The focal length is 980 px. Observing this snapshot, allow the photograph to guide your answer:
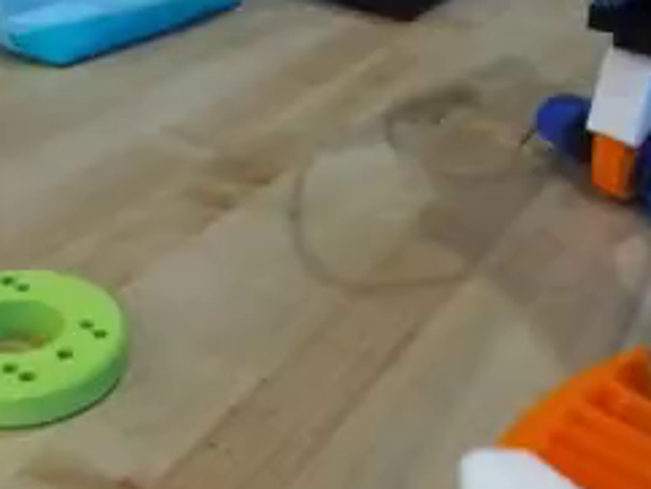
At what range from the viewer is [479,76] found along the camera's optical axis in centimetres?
76.0

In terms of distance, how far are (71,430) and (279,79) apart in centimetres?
37.7

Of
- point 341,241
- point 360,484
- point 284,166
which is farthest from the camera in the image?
point 284,166

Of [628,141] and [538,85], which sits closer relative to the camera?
[628,141]

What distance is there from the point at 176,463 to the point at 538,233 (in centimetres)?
27.2

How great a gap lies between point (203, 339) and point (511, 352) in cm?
14.6

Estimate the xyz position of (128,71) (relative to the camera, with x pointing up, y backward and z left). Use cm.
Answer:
(11.7, -70.6, 13.4)

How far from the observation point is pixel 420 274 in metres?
0.520

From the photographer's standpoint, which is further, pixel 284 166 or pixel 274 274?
pixel 284 166

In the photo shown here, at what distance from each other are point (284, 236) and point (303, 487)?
0.188m

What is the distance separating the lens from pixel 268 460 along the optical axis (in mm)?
394

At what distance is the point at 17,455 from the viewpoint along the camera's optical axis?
0.388m

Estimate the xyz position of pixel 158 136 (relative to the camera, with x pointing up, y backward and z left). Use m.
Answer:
(0.065, -0.627, 0.102)

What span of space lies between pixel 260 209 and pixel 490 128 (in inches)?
7.99

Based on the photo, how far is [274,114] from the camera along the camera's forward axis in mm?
669

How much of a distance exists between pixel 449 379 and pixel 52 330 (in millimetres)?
177

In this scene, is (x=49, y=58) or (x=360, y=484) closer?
(x=360, y=484)

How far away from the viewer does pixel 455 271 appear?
52.5 centimetres

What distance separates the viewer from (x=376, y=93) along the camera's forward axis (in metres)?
0.715

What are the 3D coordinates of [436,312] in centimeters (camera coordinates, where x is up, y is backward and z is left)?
(-3.4, -49.2, -5.6)

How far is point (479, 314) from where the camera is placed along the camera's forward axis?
1.615ft

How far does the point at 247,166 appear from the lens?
603 mm

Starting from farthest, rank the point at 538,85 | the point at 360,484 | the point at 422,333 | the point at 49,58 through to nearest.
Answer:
the point at 538,85 > the point at 49,58 > the point at 422,333 > the point at 360,484
